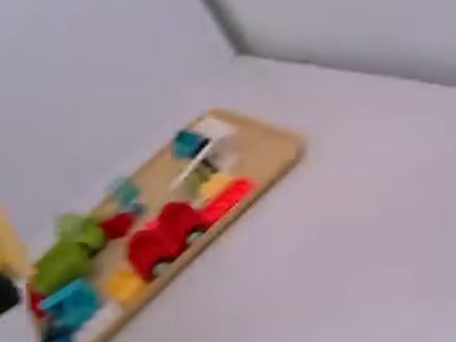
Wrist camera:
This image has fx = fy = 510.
(1) Depth reading at the small yellow block at (122, 285)?
Options: 341 mm | 128 mm | 209 mm | 557 mm
Solution: 557 mm
(2) The small yellow block at (122, 285) — how wide is it in reality?
Options: 37 mm | 76 mm
Solution: 37 mm
